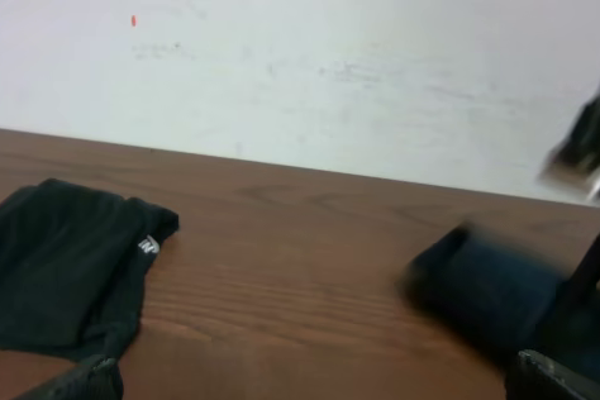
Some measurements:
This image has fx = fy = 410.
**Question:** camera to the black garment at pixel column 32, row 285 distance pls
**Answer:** Close to 30.0 centimetres.

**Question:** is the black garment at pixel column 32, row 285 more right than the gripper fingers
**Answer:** No

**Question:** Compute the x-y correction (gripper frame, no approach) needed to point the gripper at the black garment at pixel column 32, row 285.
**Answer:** Shift 20.9 centimetres left and 9.7 centimetres down.

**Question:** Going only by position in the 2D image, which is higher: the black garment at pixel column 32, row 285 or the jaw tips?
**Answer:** The black garment at pixel column 32, row 285 is higher in the 2D image.

